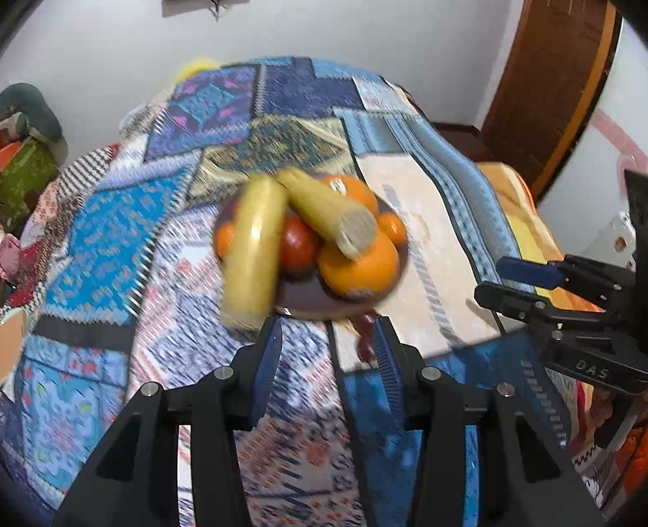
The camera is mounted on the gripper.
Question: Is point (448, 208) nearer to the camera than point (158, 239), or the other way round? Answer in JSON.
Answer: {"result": "point (158, 239)"}

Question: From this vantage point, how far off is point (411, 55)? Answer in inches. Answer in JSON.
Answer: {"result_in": 45.4}

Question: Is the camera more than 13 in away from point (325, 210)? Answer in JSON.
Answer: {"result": false}

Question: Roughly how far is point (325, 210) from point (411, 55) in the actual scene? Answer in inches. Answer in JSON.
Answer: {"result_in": 66.1}

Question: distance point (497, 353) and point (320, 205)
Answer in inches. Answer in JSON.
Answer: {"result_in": 8.2}

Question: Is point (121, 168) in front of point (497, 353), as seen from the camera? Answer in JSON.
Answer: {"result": false}

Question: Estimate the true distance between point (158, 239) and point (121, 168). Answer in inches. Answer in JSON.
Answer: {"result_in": 9.9}

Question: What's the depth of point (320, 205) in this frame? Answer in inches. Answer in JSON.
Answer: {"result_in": 7.0}

